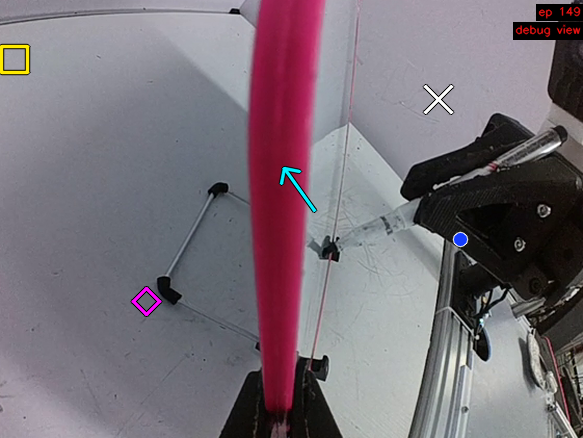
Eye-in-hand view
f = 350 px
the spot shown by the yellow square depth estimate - 0.280 meters.
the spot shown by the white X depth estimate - 0.684 meters.
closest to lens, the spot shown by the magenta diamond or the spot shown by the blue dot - The spot shown by the blue dot.
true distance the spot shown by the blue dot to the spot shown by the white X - 0.647 meters.
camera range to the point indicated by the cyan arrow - 0.037 meters.
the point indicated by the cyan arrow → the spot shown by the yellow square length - 0.426 meters.
